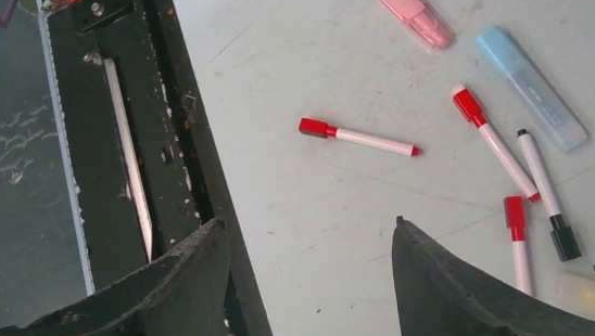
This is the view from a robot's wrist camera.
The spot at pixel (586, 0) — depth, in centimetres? The depth is 37.9 cm.
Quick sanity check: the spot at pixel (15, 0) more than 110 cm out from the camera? No.
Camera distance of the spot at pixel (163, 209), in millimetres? Its depth is about 444 mm.
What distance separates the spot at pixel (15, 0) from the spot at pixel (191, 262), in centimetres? I'd say 60.4 cm.
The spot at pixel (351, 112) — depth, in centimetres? It's 41.5 cm away.
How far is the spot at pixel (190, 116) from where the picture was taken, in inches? About 18.5 in.
